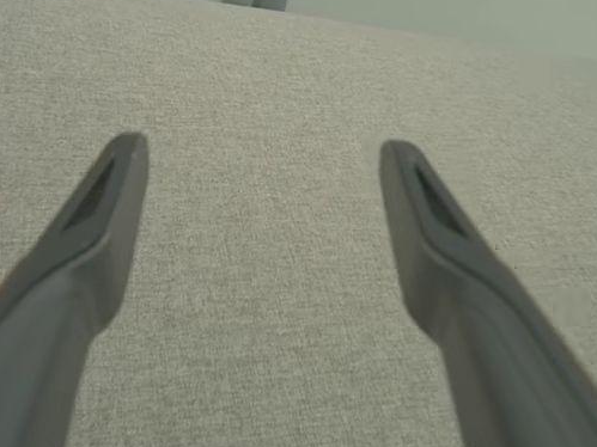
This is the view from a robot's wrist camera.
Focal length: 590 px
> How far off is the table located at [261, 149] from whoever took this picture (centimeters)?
27.0 centimeters
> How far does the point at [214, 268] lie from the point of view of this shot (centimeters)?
21.7 centimeters
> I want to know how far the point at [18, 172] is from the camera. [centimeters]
21.3 centimeters
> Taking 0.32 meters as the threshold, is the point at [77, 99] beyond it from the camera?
Nope
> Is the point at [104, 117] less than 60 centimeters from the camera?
Yep
